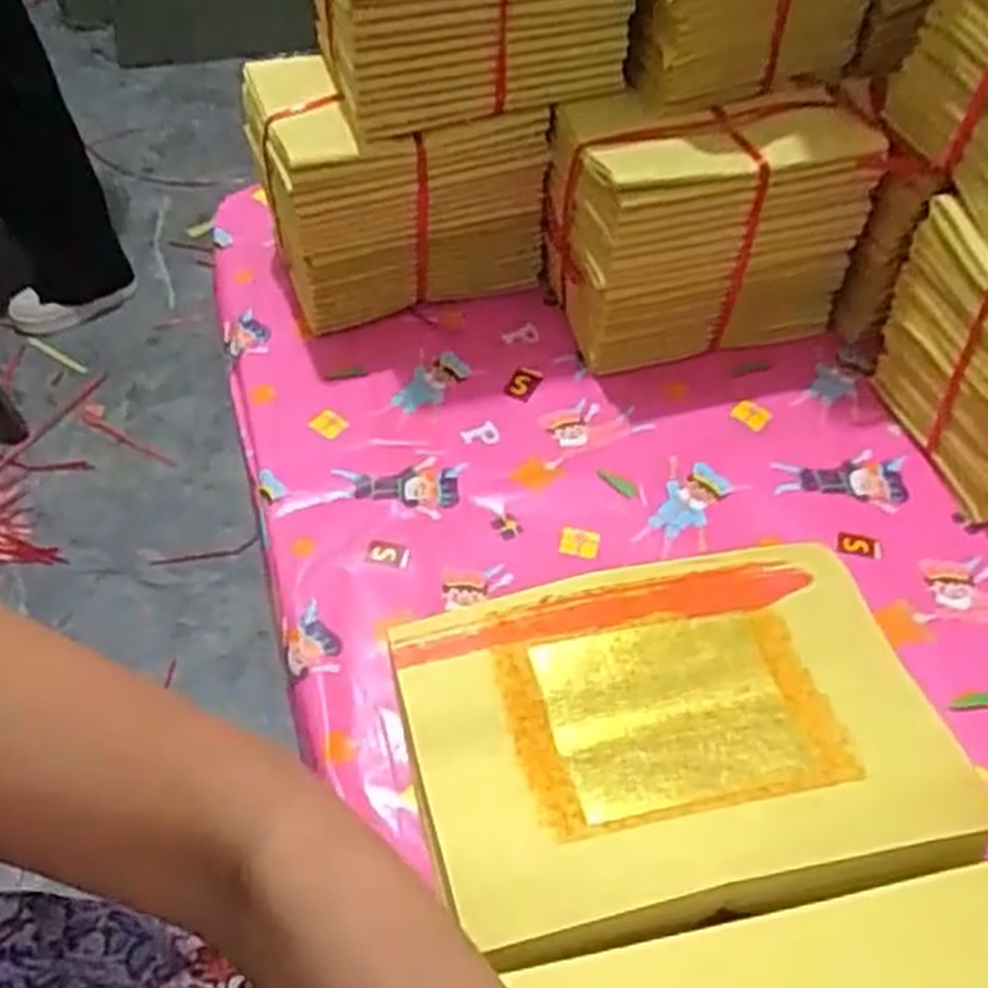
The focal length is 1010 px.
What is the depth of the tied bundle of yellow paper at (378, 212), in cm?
67.1
